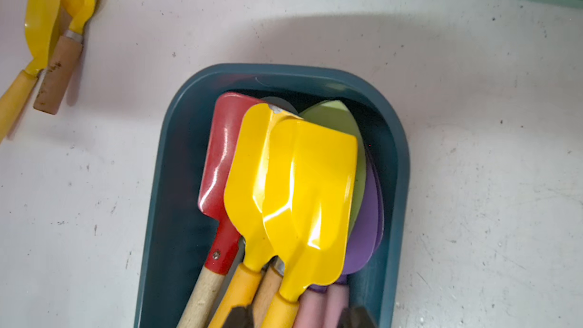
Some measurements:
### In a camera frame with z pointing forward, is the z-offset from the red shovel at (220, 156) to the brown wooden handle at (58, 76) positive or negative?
Positive.

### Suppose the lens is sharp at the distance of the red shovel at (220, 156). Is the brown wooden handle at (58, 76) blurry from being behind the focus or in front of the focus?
Behind the focus.

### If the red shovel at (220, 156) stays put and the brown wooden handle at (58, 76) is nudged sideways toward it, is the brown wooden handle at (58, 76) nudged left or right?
Right.

